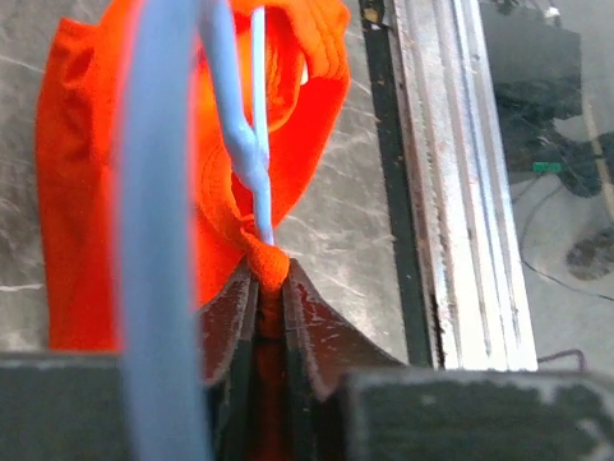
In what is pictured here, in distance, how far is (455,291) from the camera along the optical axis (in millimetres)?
457

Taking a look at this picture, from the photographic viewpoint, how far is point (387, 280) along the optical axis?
1.443ft

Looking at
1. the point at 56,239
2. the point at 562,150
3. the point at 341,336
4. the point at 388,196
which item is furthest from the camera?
the point at 562,150

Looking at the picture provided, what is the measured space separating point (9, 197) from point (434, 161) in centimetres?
36.1

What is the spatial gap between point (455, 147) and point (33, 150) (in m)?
0.365

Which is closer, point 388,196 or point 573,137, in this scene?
point 388,196

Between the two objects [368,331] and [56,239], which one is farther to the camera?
[368,331]

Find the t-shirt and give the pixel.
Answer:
(292, 64)

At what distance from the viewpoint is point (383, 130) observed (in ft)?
1.545

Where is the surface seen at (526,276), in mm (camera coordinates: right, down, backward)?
(209, 43, -490)

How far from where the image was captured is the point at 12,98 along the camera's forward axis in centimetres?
37.4

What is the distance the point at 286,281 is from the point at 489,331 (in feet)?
1.272

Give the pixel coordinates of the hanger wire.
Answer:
[258,115]

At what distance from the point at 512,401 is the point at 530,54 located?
56.4cm

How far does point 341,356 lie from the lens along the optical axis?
3.10 inches

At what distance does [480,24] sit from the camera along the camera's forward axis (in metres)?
0.491

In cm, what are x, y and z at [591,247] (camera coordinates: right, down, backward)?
(28.6, 1.6, -51.8)

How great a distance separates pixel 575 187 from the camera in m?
0.519

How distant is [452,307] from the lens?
1.501 ft
